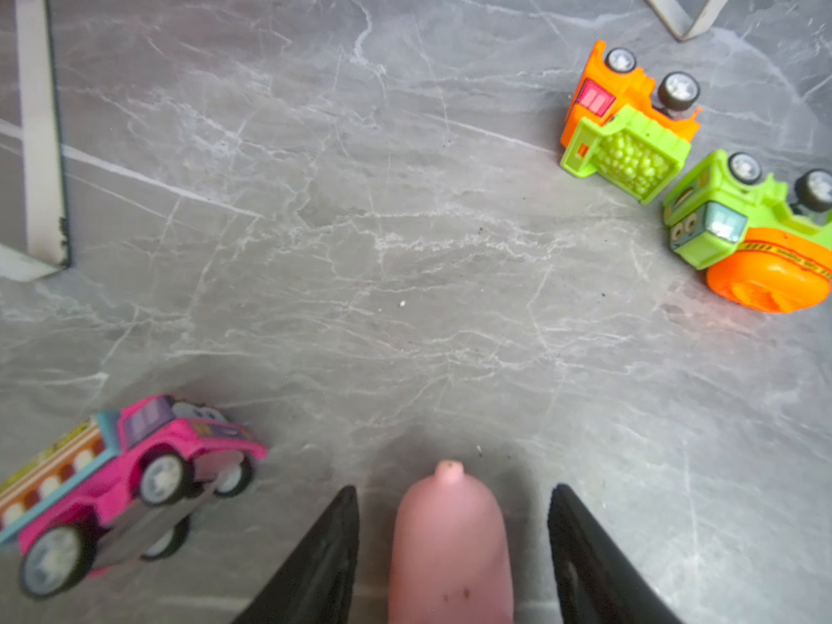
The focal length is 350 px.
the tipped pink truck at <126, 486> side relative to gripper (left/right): left
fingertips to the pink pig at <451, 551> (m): 0.013
